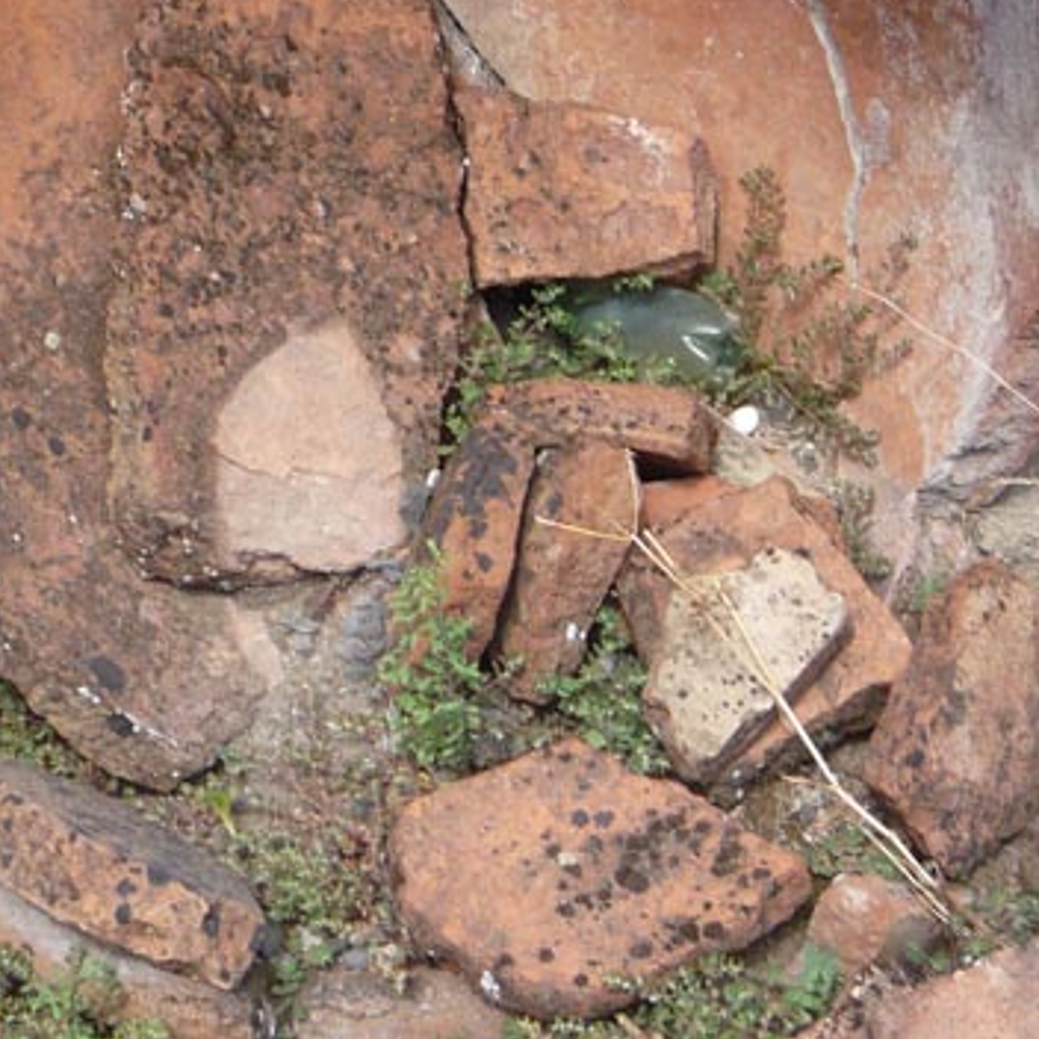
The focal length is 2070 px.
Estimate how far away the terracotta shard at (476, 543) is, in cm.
261.7
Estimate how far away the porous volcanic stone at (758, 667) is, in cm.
255.3
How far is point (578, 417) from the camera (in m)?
2.713
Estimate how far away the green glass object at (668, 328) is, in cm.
292.0
